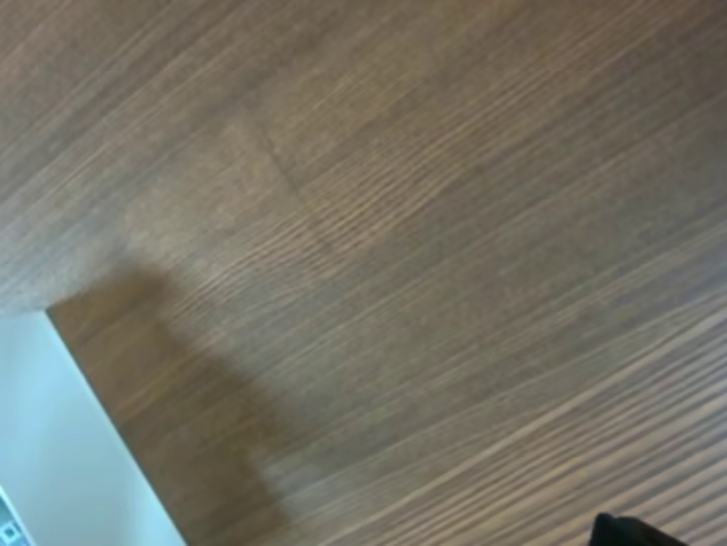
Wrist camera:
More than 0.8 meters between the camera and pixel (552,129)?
no
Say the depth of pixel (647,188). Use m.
roughly 0.323 meters
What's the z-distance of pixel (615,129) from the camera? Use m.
roughly 0.324 meters
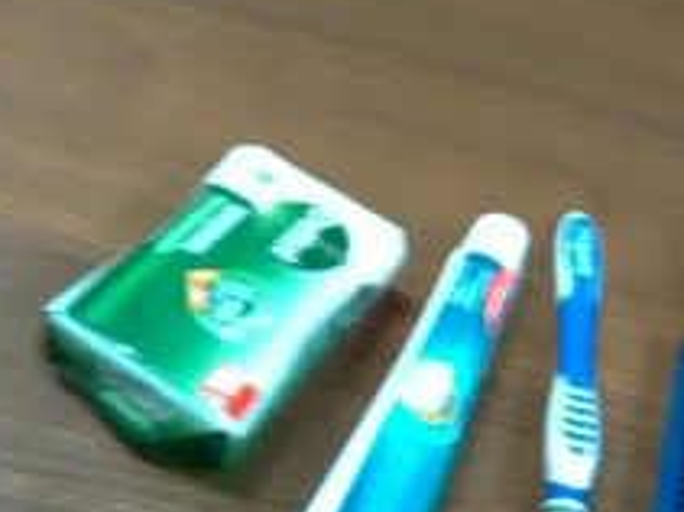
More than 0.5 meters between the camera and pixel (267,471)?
no
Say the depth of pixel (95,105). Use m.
roughly 0.344 meters
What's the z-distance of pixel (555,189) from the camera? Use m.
roughly 0.371 meters
